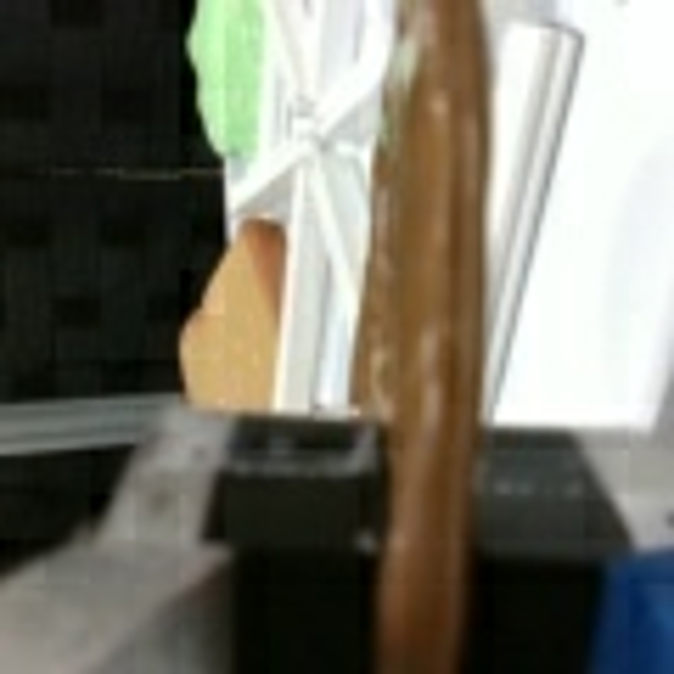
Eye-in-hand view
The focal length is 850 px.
Estimate depth: the spot at pixel (289, 306). I need it in centimeters. Round it. Answer in JSON. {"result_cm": 25}
Taking depth into account, what's the distance between the spot at pixel (334, 227) and the spot at pixel (648, 154) in centimeters? Round it. Answer in JSON. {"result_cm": 10}
Depth of the spot at pixel (334, 227) from the viewer in centimeters? Round it. Answer in JSON. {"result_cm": 21}
Calculate the distance from the spot at pixel (289, 306) to the spot at pixel (53, 87). I need it in centimeters. Round it. Answer in JSON. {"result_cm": 47}
Which sits closer to the camera, the spot at pixel (575, 407) or the spot at pixel (58, 47), in this frame? Answer in JSON. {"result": "spot at pixel (575, 407)"}
Tell which is farther away: the spot at pixel (53, 87) or the spot at pixel (249, 339). Answer in JSON. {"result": "spot at pixel (53, 87)"}
Checking: how far is the spot at pixel (648, 154) from my camera right now in centimeters? Round it. Answer in JSON. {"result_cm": 12}
